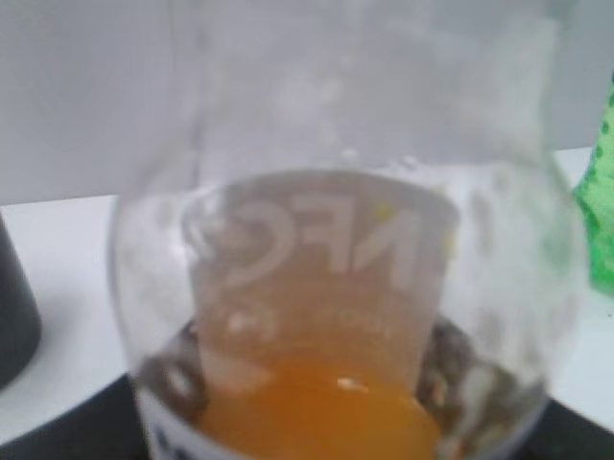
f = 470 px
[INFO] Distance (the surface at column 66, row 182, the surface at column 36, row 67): 6.6 cm.
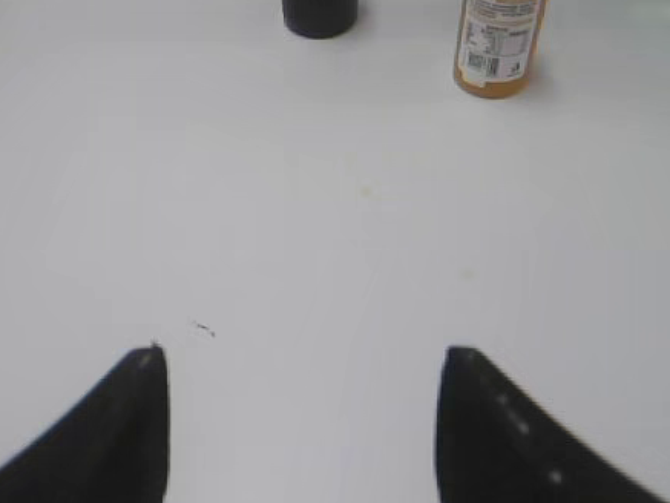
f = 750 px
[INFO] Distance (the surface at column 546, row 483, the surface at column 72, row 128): 47.1 cm.
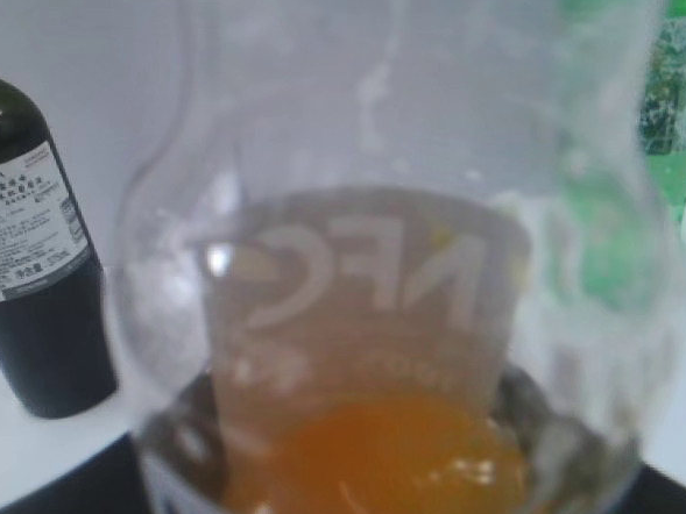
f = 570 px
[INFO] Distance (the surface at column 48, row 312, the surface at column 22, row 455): 6.3 cm.
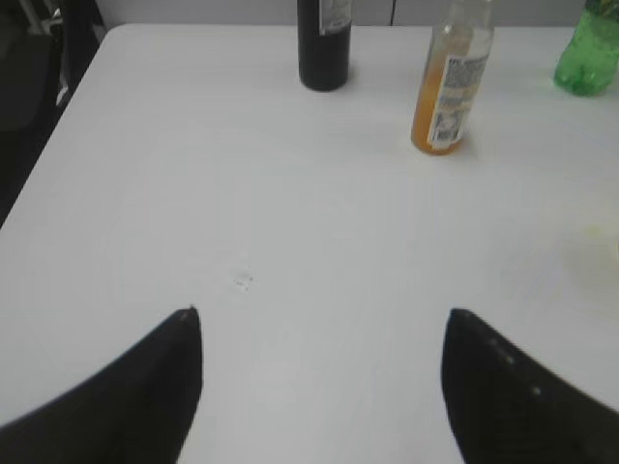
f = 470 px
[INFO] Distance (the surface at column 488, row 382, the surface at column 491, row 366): 0.3 cm.
